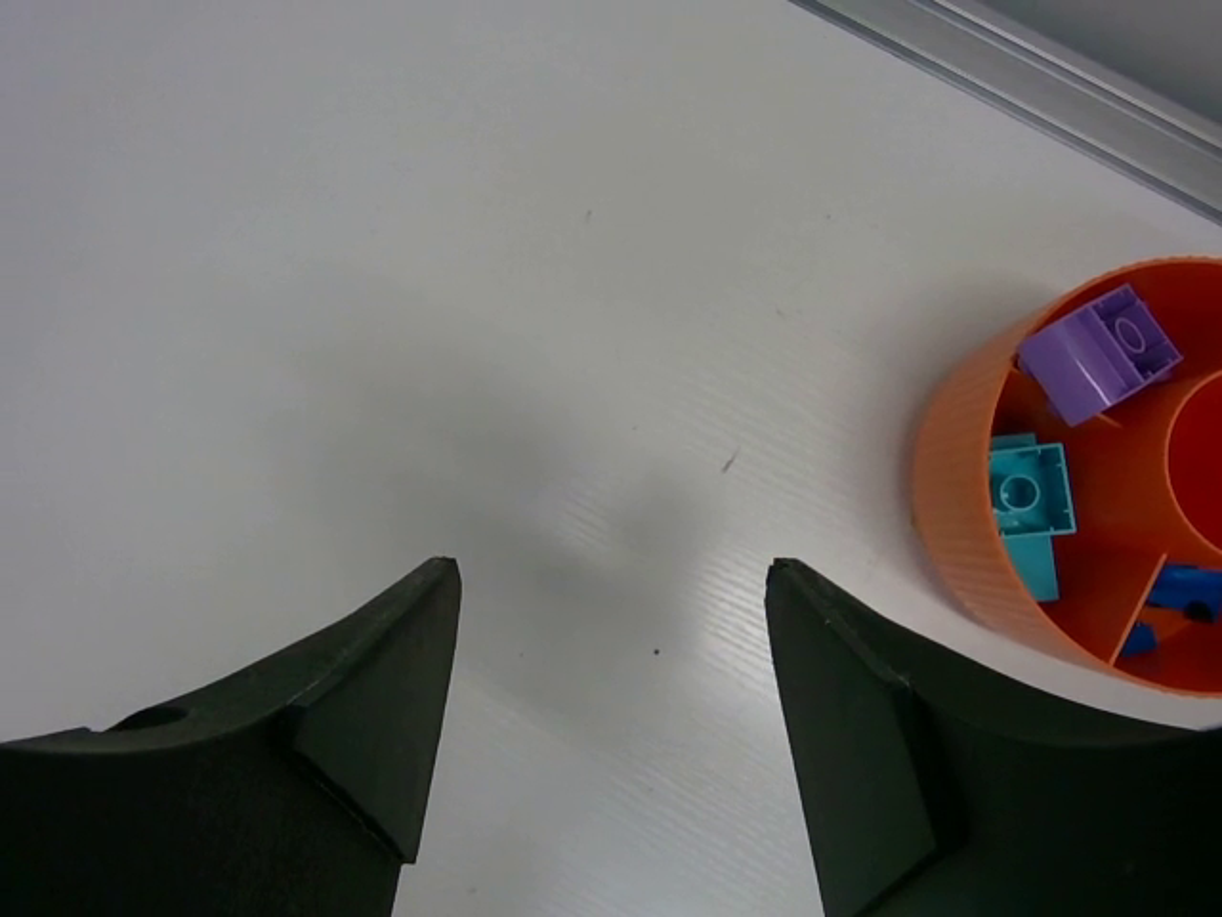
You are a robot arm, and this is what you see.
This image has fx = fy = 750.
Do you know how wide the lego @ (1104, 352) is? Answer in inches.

Roughly 1.3in.

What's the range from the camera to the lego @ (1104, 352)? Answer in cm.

Roughly 23.7cm.

